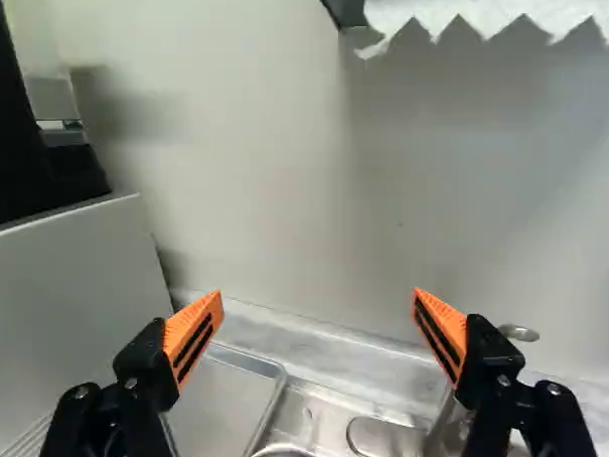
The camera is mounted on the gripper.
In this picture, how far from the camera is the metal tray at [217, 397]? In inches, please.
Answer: About 15.7 in from the camera.
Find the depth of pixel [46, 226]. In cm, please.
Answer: Somewhere near 27.3 cm.
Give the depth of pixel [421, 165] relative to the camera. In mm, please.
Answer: Maybe 288 mm.
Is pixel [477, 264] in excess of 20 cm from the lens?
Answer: yep
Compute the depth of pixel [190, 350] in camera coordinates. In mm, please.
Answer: Around 138 mm.
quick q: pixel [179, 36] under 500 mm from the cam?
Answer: yep
